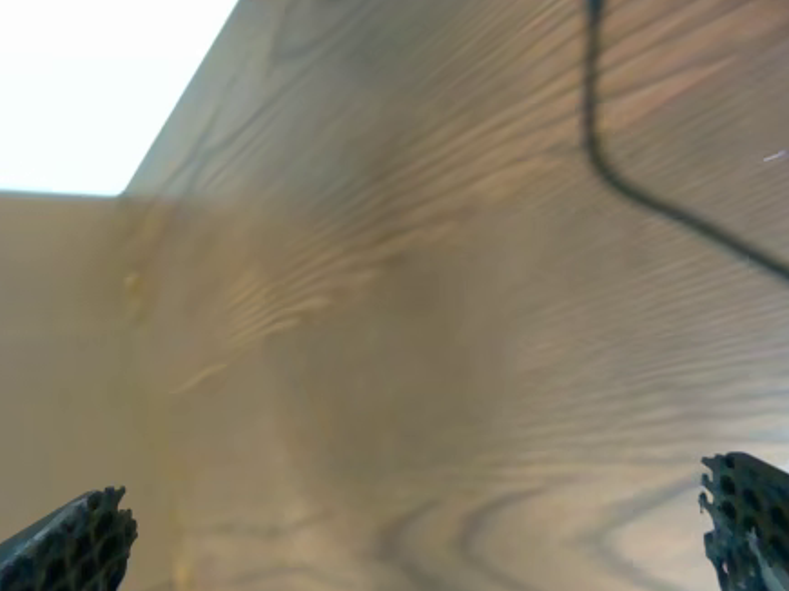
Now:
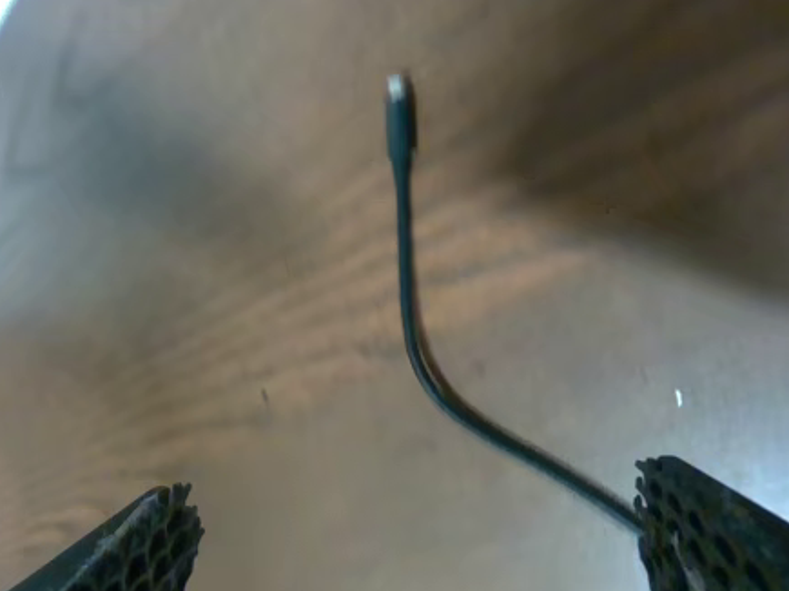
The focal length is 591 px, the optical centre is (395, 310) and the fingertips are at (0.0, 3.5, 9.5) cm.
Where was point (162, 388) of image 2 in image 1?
[391, 200]
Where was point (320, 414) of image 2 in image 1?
[515, 202]
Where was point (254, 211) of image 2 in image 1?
[476, 61]
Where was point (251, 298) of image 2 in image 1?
[467, 125]
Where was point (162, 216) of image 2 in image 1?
[402, 74]
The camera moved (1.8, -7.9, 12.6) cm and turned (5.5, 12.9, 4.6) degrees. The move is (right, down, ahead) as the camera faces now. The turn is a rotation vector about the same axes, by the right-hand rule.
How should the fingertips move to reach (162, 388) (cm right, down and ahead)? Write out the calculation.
Same point in image 1: (391, 200)
Lens distortion: small
Corrected for the turn = (391, 200) rotated by (-5.5, -12.9, -4.6) degrees = (250, 262)
Shift in y = 262 - 388 = -126 px
Pixels from centre = 262 - 310 = -48 px
Depth = (focal length * move down - pixels from centre * move ahead) / shift = (591 * (-7.9) - (-48) * 12.6) / (-126) = (-4668.9 - (-604.8)) / (-126) = -4064.1 / (-126) = 32.3 cm
Right of the camera = (x - centre x) * depth / focal length = (162 - 395) * 32.3 / 591 = -12.7 cm
Down from the camera = (y - centre y) * depth / focal length = (388 - 310) * 32.3 / 591 = 4.3 cm
From the fingertips = (right, down, depth) - fingertips = (-12.7, 4.3, 32.3) - (0.0, 3.5, 9.5) = (-12.7, 0.8, 22.8) cm
Would the fingertips close on that exact spot? no
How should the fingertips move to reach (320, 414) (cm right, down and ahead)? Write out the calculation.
Same point in image 1: (515, 202)
Lens distortion: small
Corrected for the turn = (515, 202) rotated by (-5.5, -12.9, -4.6) degrees = (373, 258)
Shift in y = 258 - 414 = -156 px
Pixels from centre = 258 - 310 = -52 px
Depth = (focal length * move down - pixels from centre * move ahead) / shift = (591 * (-7.9) - (-52) * 12.6) / (-156) = (-4668.9 - (-655.2)) / (-156) = -4013.7 / (-156) = 25.7 cm
Right of the camera = (x - centre x) * depth / focal length = (320 - 395) * 25.7 / 591 = -3.3 cm
Down from the camera = (y - centre y) * depth / focal length = (414 - 310) * 25.7 / 591 = 4.5 cm
From the fingertips = (right, down, depth) - fingertips = (-3.3, 4.5, 25.7) - (0.0, 3.5, 9.5) = (-3.3, 1.0, 16.2) cm
Would the fingertips close on that exact spot? no
